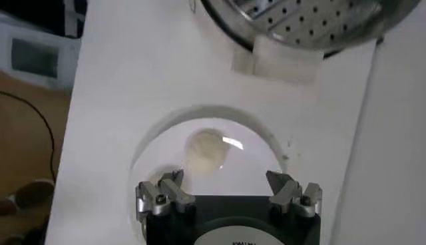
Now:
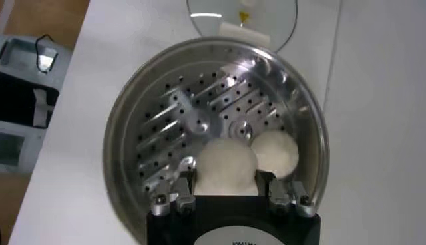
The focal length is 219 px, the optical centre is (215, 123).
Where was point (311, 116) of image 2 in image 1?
out of view
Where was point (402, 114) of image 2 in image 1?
out of view
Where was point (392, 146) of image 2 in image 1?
out of view
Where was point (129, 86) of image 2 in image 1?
out of view
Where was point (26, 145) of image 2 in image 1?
[62, 57]
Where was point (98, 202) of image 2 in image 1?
[153, 58]
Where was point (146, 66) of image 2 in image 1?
out of view
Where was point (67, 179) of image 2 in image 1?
[119, 32]
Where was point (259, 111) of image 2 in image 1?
out of view
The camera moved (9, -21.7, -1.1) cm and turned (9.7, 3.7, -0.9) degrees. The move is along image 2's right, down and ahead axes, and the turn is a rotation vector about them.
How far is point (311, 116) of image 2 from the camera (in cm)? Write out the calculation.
Match in image 1: out of view, so can't triangulate
Depth by eye: about 31.4 cm
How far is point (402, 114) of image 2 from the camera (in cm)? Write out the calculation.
Match in image 1: out of view, so can't triangulate
Depth by eye: about 60.1 cm
